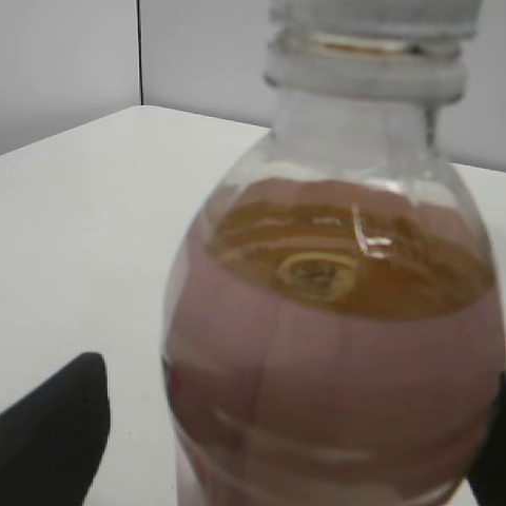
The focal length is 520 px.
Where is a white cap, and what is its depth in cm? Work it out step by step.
Pixel: (409, 20)
Edge pixels: (276, 20), (477, 20)
Apparent size = 477 - 276 = 201 px
True size ~ 21.7 cm
Depth = focal length * true size / apparent size = 520 * 21.7 / 201 = 56.1 cm
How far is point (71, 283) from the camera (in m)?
0.329
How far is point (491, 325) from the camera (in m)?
0.321
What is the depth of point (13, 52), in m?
0.544
